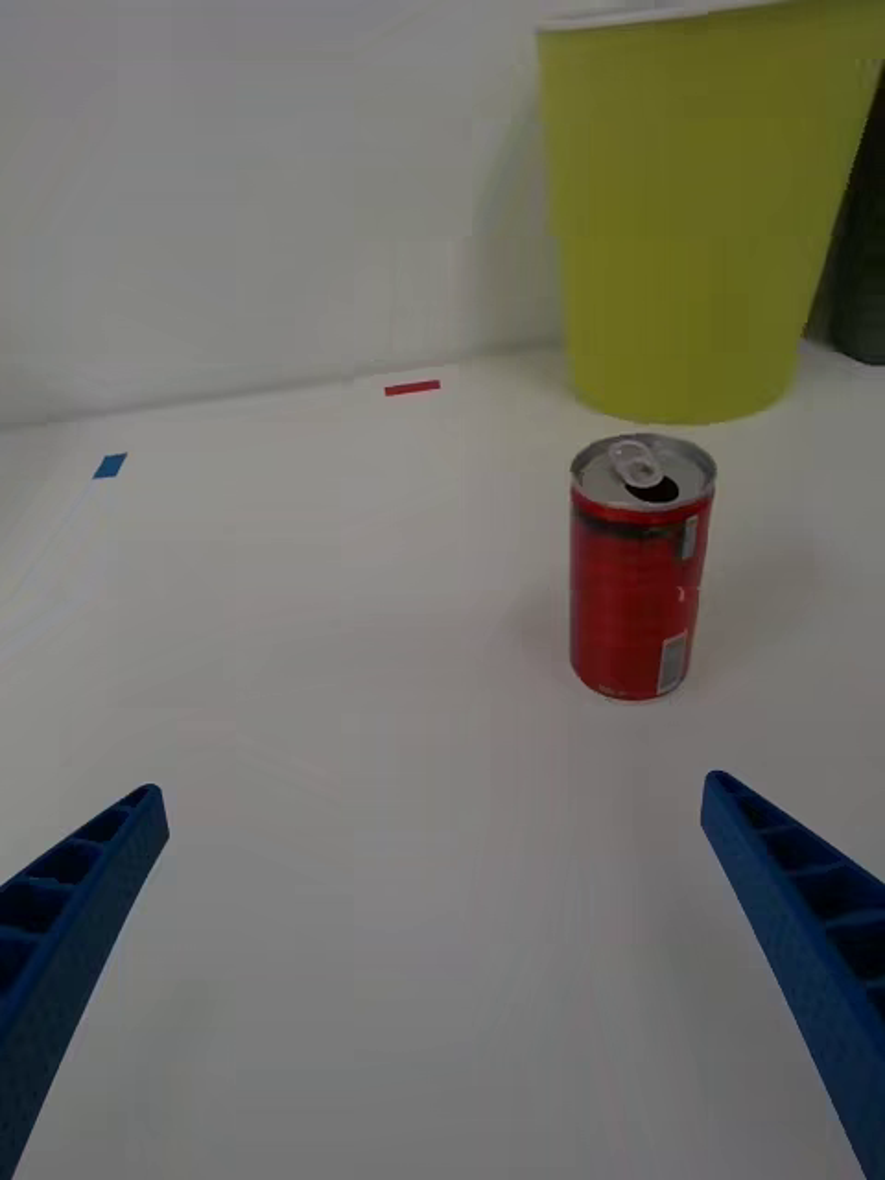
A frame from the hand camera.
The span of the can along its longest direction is 11 centimetres.
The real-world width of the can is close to 5 centimetres.
